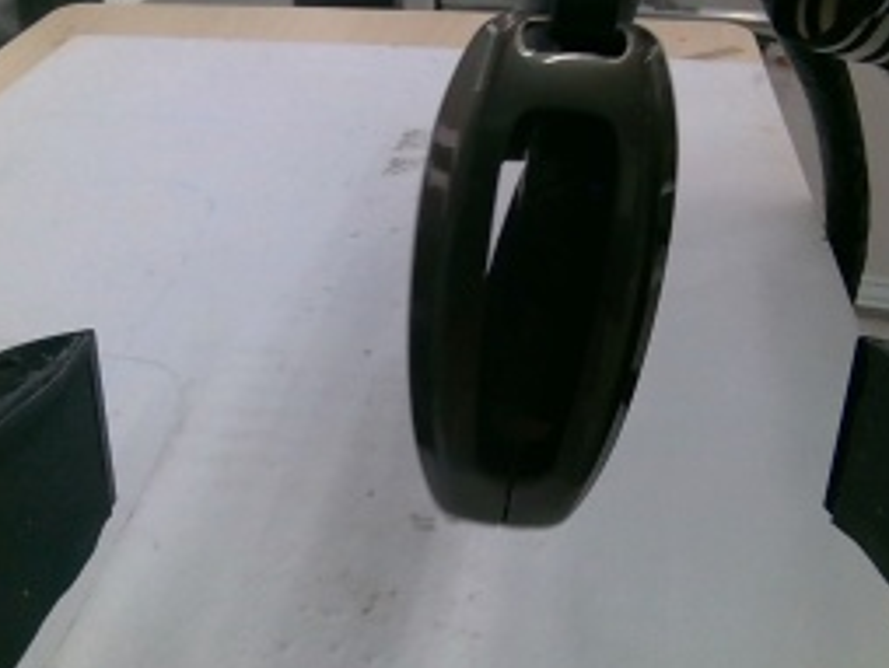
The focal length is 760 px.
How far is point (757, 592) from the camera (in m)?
0.232
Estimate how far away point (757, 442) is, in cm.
27.3
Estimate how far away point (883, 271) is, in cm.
126.0
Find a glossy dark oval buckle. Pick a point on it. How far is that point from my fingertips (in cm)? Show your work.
Where the fingertips would meet: at (457, 371), depth ≈ 11.4 cm
Glossy dark oval buckle: at (533, 288), depth ≈ 11.8 cm
Forward = object depth − fingertip depth = 11.8 − 11.4 = 0.4 cm
Right of the fingertips ≈ 1.2 cm
Down from the fingertips ≈ -1.3 cm
Straight-line distance = √(forward² + right² + down²) = √(0.4² + 1.2² + (-1.3)²) = 1.8 cm
